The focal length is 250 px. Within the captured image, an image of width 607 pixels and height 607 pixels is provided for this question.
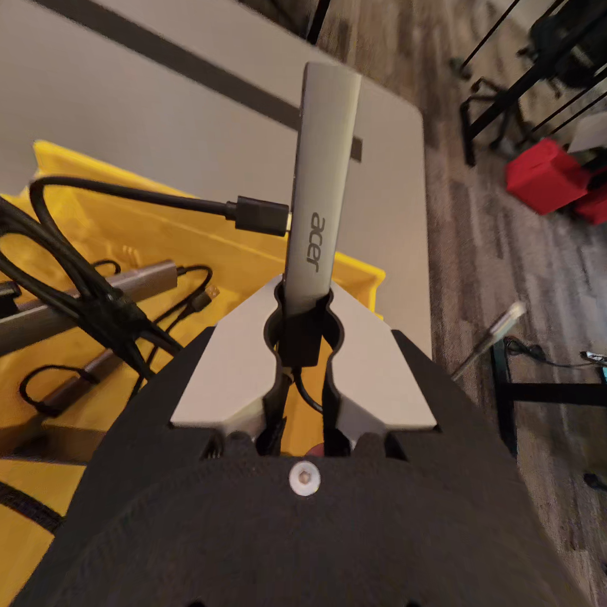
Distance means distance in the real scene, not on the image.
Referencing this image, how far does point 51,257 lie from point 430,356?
0.355 metres

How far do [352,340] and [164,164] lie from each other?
27.9 centimetres

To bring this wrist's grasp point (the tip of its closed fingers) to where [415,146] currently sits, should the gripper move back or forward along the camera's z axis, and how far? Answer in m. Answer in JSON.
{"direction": "forward", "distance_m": 0.277}

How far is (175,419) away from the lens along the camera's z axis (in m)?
0.064

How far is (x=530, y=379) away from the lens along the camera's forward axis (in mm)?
1431

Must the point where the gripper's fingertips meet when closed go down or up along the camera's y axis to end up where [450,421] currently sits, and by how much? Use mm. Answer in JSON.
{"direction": "down", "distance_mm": 44}

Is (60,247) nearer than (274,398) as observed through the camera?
No

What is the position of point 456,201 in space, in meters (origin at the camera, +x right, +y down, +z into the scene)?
(0.991, -0.660, 1.644)

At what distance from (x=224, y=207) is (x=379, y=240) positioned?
0.276 m

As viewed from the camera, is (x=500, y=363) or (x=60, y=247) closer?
(x=60, y=247)

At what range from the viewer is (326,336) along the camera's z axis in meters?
0.109

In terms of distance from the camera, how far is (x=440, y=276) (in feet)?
4.565

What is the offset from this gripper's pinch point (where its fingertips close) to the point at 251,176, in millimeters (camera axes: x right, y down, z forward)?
(-60, -131, 141)

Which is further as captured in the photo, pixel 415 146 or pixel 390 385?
pixel 415 146

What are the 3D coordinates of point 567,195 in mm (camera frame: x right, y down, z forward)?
(1865, -763, 1801)

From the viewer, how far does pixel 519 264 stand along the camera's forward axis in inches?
67.17

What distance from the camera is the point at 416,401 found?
69 mm

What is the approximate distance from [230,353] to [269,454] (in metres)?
0.087

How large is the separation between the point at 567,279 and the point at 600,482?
130.7 centimetres

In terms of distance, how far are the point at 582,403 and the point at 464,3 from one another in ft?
13.132

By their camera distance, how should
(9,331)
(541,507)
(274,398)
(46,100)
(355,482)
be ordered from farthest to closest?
(541,507) → (46,100) → (9,331) → (274,398) → (355,482)

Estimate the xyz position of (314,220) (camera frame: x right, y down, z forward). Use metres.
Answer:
(0.004, -0.032, 0.099)

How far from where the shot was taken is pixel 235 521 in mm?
44

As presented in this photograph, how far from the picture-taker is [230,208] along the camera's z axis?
0.328 feet

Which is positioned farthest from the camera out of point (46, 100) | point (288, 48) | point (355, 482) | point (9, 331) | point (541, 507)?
point (541, 507)

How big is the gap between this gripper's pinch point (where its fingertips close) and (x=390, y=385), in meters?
0.091

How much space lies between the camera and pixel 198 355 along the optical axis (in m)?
0.082
